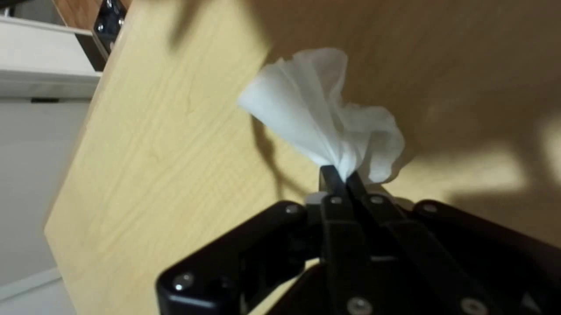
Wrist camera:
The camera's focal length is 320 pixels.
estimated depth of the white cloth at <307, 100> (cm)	16
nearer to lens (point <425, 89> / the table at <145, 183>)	point <425, 89>
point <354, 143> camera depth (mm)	154
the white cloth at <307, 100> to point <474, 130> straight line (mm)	77
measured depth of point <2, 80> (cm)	137
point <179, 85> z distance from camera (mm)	263
